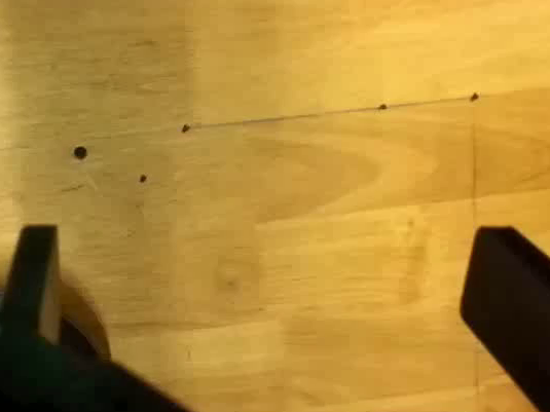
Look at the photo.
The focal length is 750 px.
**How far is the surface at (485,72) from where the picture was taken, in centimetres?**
Somewhere near 56.6 cm.

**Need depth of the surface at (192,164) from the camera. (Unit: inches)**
Approximately 21.0 in.

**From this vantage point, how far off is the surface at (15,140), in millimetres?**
About 503 mm from the camera.

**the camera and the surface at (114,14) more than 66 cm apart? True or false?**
false

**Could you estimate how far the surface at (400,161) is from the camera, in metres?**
That's 0.564 m.

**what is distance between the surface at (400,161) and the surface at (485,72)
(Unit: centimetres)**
About 8.4 cm.

